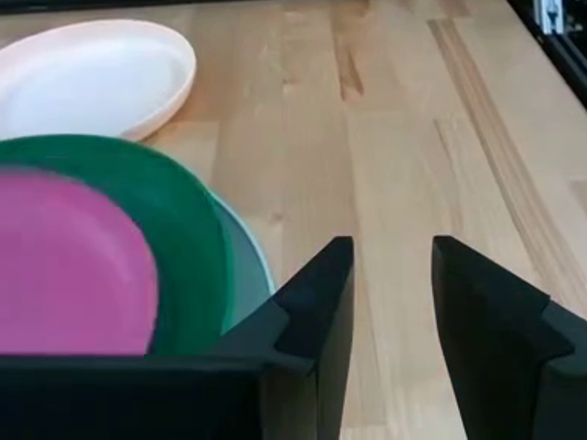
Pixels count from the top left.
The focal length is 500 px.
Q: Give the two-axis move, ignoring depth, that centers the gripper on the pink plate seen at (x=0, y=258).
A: left by 18.9cm, down by 7.5cm
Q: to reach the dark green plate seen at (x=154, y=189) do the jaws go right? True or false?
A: false
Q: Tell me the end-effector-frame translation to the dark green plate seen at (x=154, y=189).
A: left by 12.1cm, down by 5.3cm, forward by 16.7cm
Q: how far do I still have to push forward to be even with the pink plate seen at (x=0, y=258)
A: 12.7cm
